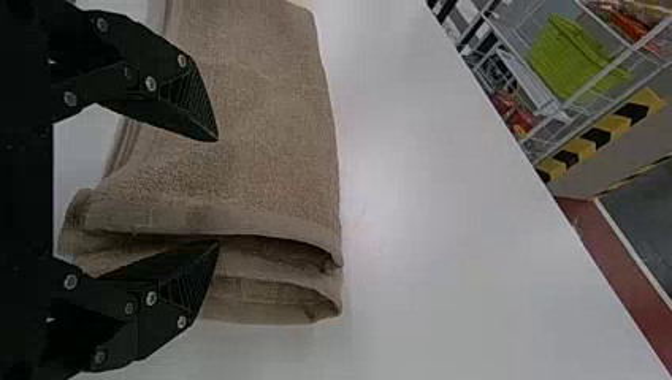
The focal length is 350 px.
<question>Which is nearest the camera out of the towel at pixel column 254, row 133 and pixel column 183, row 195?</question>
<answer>Pixel column 183, row 195.</answer>
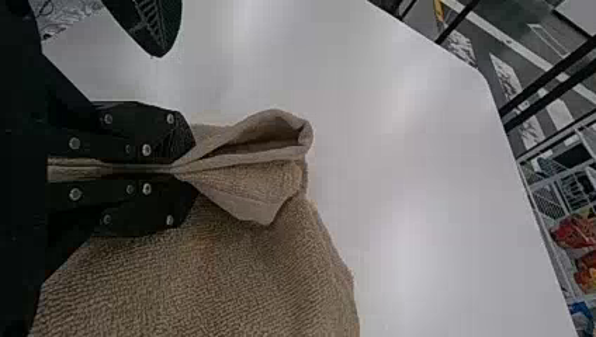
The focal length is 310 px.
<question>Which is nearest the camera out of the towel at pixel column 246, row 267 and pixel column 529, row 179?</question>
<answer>The towel at pixel column 246, row 267.</answer>
